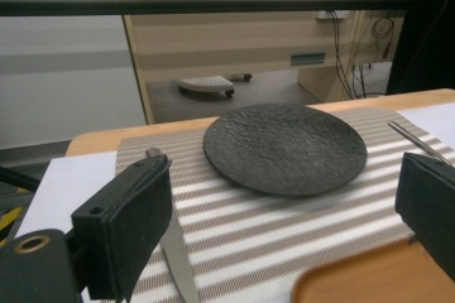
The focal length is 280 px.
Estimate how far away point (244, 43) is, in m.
1.372
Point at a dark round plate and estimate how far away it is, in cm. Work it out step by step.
Location: (285, 148)
Edges: (202, 143), (366, 156)
Size in pixels = √((366 - 202)² + (156 - 143)²) = 165 px
Physical size ≈ 20.0 cm
Distance = focal length · physical size / size in pixels = 280 · 20.0 / 165 = 33.9 cm
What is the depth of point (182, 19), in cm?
122.0
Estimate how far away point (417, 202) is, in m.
0.086
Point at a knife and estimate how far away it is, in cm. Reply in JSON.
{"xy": [178, 253], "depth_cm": 23.9}
